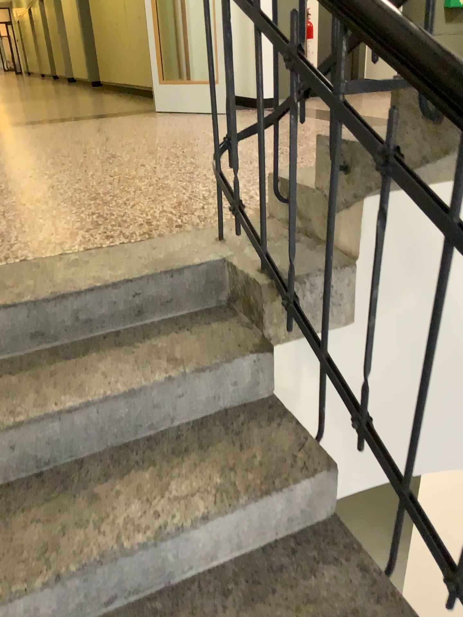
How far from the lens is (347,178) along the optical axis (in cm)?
141

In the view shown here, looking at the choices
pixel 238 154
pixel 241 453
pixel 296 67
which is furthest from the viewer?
pixel 238 154

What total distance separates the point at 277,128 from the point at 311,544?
1.47 metres

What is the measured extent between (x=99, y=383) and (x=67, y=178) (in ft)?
5.73

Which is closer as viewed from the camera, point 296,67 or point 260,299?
point 296,67

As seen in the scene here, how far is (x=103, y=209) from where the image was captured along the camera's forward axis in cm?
209

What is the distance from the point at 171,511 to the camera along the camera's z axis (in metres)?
1.06

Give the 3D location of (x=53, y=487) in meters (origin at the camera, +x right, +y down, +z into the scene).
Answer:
(-0.39, 0.41, 1.14)

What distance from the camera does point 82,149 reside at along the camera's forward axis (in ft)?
11.4

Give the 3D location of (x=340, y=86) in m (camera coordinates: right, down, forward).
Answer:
(0.20, -0.40, 0.95)

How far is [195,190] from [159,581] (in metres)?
1.67

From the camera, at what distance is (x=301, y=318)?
1.18 meters

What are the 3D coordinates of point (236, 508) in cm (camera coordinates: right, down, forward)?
(1, 44, 108)

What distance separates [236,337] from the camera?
1407 millimetres

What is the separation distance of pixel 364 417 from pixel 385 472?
121mm

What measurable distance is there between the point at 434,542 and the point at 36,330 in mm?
1046

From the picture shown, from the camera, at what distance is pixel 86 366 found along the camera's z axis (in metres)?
1.30

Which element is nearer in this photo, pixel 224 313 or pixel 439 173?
pixel 439 173

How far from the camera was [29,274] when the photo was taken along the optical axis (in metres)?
1.49

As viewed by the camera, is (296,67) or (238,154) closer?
(296,67)

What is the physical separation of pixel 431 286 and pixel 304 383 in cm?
50

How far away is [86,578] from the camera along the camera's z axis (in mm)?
978

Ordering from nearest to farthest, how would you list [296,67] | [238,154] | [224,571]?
[296,67]
[224,571]
[238,154]
